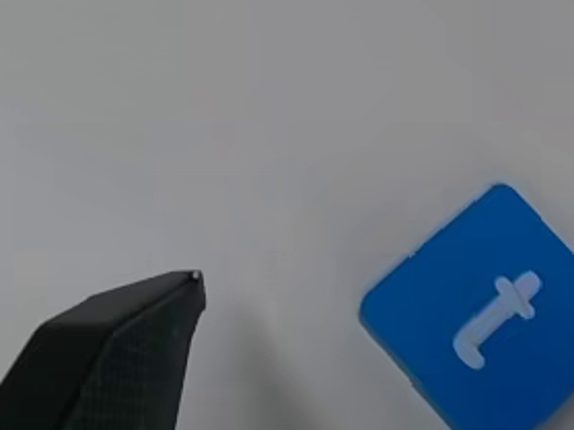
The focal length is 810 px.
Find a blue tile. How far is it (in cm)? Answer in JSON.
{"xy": [494, 317], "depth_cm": 12.1}
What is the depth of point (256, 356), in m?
0.124
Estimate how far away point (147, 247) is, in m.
0.128
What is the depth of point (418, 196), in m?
0.133
